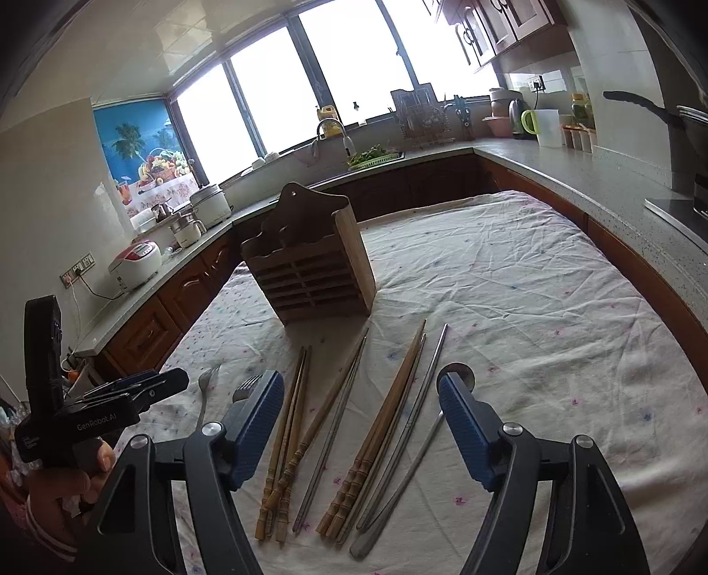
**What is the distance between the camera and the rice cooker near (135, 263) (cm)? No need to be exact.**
Roughly 100 cm

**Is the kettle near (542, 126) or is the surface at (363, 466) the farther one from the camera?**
The kettle near (542, 126)

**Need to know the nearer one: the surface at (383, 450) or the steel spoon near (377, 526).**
The steel spoon near (377, 526)

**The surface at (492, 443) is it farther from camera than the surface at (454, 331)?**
No

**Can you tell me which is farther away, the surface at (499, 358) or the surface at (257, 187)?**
The surface at (257, 187)

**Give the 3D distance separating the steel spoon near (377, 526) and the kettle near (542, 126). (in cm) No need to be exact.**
Roughly 121 cm

